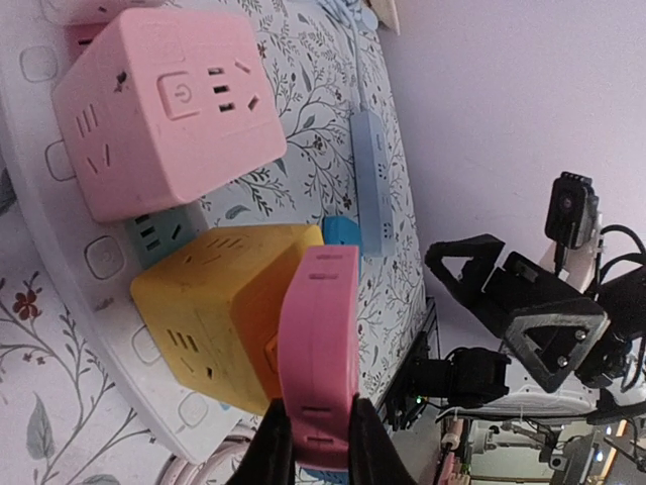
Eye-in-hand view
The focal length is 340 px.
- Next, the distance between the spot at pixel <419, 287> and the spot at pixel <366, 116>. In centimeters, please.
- 34.0 centimetres
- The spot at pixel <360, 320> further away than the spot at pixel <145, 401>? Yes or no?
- yes
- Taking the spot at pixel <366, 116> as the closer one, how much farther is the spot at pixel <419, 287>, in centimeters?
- 21.7 centimetres
